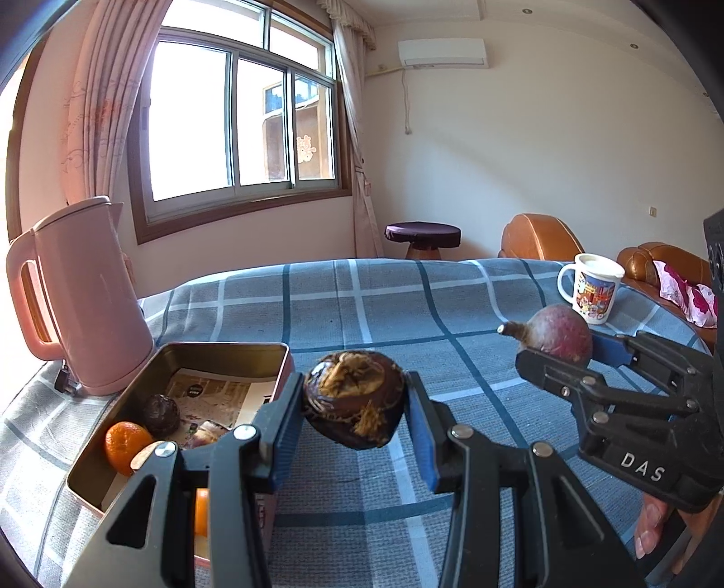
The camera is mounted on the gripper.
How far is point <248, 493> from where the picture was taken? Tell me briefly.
Point <248, 493> has a depth from the camera of 5.5 cm.
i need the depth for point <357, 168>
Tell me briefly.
The picture puts point <357, 168> at a depth of 221.5 cm.
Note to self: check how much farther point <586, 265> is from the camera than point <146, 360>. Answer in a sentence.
From the viewpoint, point <586, 265> is farther than point <146, 360> by approximately 5.0 cm.
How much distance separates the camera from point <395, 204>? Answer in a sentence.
From where the picture was taken, point <395, 204> is about 248.4 cm away.
